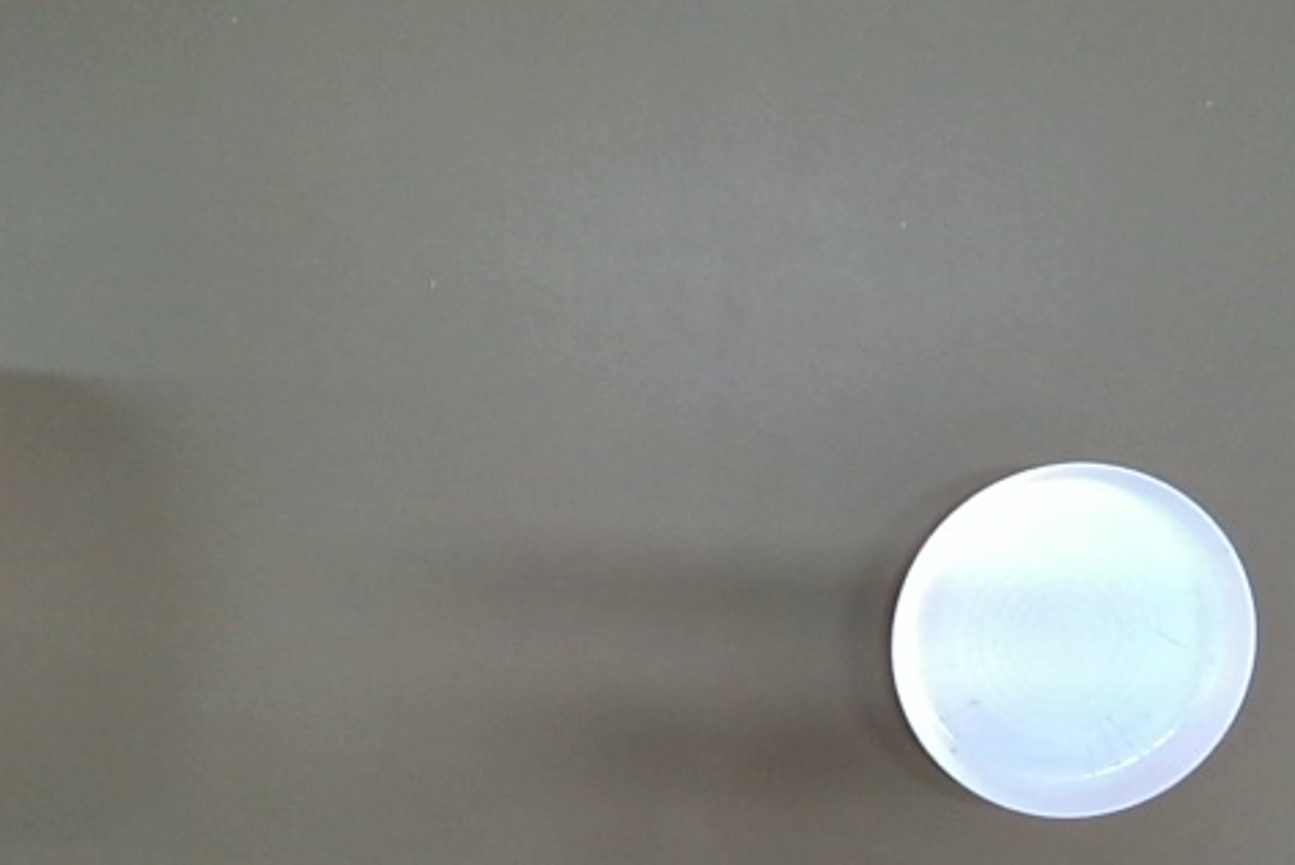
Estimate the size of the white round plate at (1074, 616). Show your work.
Physical size ≈ 18.5 cm
Opposite edges: (893, 641), (1255, 641)
Size in pixels = 1255 - 893 = 362 px
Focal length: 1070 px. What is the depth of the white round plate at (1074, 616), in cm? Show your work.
Depth = focal length * physical size / size in pixels = 1070 * 18.5 / 362 = 54.7 cm
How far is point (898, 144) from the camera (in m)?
0.53
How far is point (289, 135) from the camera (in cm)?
53.2
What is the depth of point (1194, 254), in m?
0.53
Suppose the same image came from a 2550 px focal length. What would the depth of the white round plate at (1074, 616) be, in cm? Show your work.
Depth = focal length * physical size / size in pixels = 2550 * 18.5 / 362 = 130.3 cm
